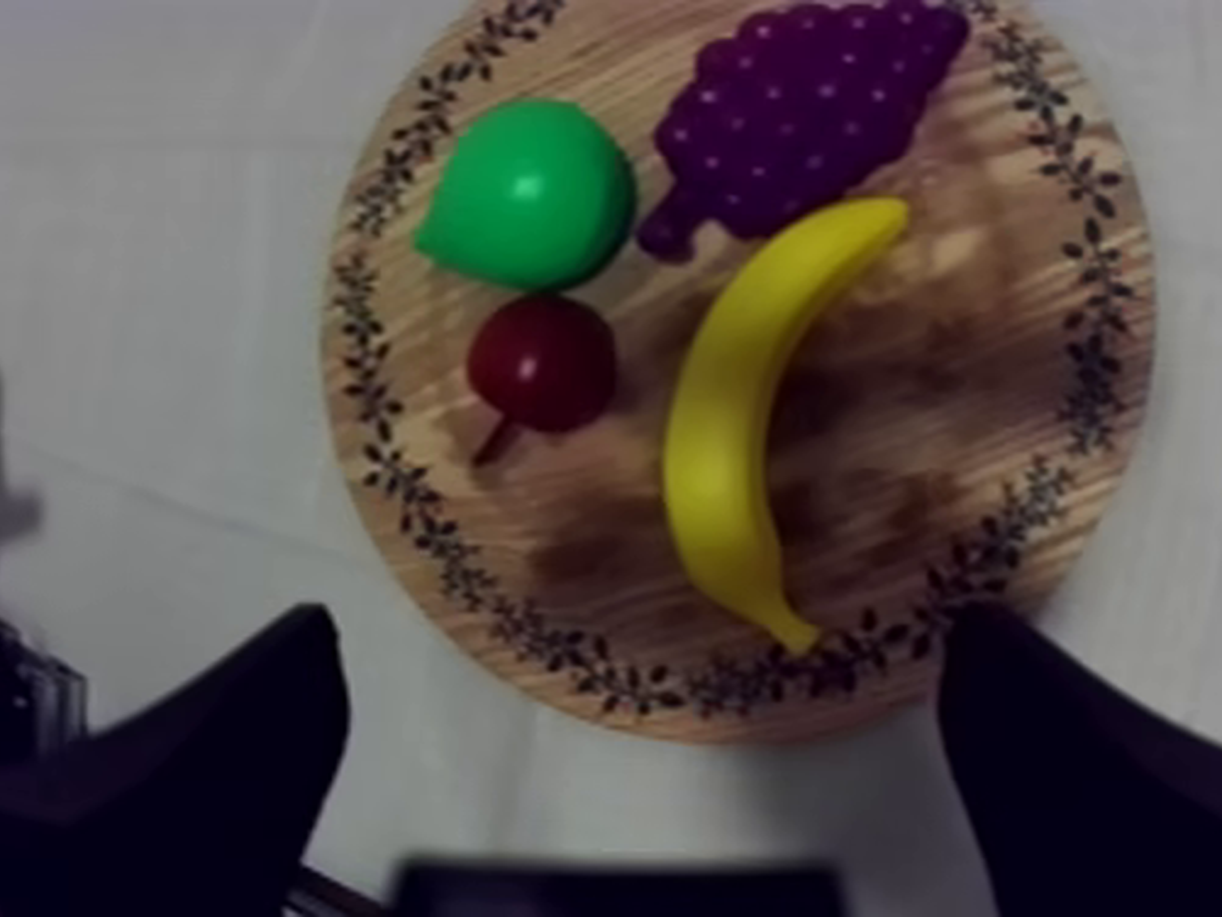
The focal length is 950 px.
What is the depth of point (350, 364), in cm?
35.2
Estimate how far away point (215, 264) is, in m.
0.39
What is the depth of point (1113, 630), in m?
0.29
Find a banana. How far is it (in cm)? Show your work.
Pixel: (820, 252)
Edges: (726, 608), (809, 216)
Span in pixels = sqrt((809 - 726)**2 + (608 - 216)**2) = 401 px
Actual span ~ 12.5 cm
Depth = focal length * actual span / span in pixels = 950 * 12.5 / 401 = 29.6 cm
